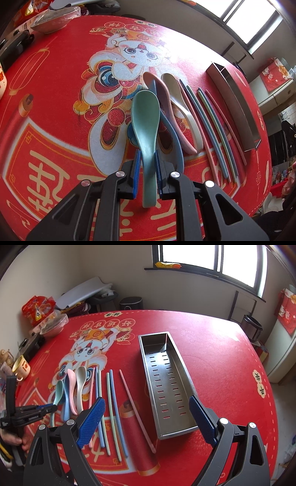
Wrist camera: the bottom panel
From the camera, how far is the covered bowl at (53, 326)? Roughly is fine.
17 inches

Checking: how far is the covered bowl at (53, 326) from the surface at (146, 353)? Roughly is fine.
21 inches

If you measured straight from the surface at (227, 415) to the surface at (214, 433) with a ruler, what would you get? Roughly is fine.
9 inches

